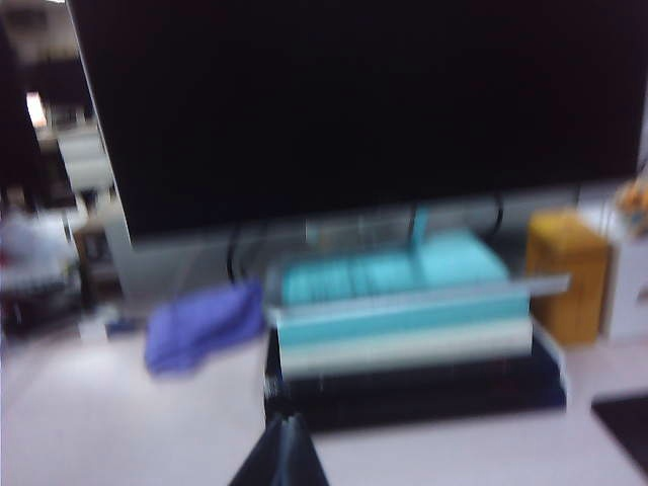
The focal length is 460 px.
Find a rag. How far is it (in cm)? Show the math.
Position in the image: (200, 324)
Edges: (191, 294), (215, 354)
Span in the image = sqrt((215 - 191)**2 + (354 - 294)**2) = 65 px
Physical span ~ 9.0 cm
Distance = focal length * physical span / span in the image = 460 * 9.0 / 65 = 63.7 cm
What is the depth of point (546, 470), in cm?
38.7
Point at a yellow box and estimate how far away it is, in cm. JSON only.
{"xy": [567, 274], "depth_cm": 47.6}
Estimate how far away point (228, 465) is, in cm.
42.8
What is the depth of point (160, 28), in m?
0.400
